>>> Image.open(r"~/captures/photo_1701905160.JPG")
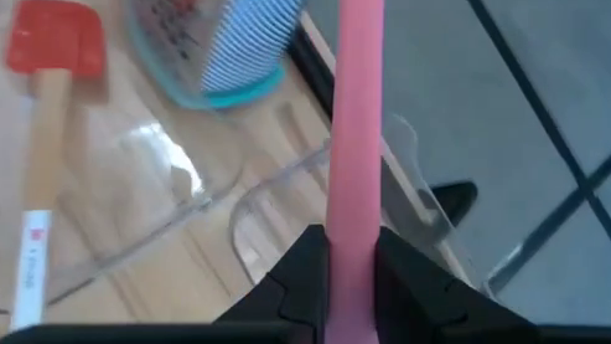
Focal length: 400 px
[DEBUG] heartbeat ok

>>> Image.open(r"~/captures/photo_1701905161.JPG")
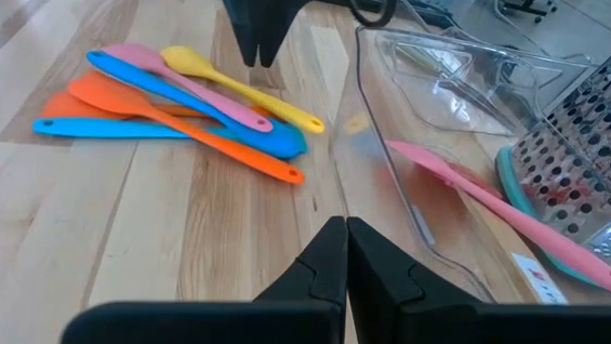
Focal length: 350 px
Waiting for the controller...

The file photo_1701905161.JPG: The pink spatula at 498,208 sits 21.5 cm from the camera.
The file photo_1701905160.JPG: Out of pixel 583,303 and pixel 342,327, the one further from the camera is pixel 583,303.
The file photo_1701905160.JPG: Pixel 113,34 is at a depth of 35.8 cm.
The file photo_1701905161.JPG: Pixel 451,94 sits 46.4 cm from the camera.
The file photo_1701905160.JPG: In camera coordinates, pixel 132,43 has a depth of 36.2 cm.
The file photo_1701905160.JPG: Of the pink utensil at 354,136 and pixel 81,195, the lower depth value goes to the pink utensil at 354,136.
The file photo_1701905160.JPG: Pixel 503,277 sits 143.4 cm from the camera.
